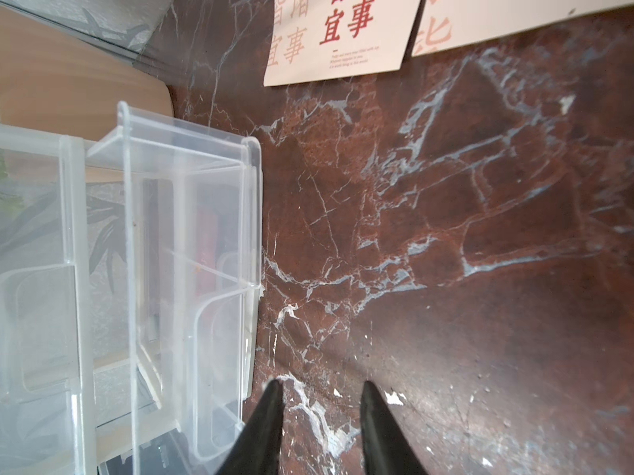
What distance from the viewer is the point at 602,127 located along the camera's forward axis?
101mm

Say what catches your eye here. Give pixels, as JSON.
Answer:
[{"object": "red card", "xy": [206, 242]}]

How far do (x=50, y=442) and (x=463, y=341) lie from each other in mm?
285

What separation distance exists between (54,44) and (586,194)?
52.6 centimetres

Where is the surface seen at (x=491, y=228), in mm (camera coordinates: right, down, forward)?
(84, -4, 128)

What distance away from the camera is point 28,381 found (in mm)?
176

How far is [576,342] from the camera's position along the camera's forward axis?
0.355ft

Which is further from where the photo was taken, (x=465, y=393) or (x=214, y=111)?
(x=214, y=111)

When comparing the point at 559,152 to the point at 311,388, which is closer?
the point at 559,152

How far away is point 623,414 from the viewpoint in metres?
0.10

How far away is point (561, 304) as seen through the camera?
111 millimetres

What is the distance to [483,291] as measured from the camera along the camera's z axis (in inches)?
5.16

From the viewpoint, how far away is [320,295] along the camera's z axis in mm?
213

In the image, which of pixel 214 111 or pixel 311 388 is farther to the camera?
pixel 214 111

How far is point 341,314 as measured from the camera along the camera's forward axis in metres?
0.20

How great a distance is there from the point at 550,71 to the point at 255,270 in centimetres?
24.8

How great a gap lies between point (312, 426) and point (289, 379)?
0.130 feet

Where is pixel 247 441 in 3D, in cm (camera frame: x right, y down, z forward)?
(-1.8, 4.8, 6.8)
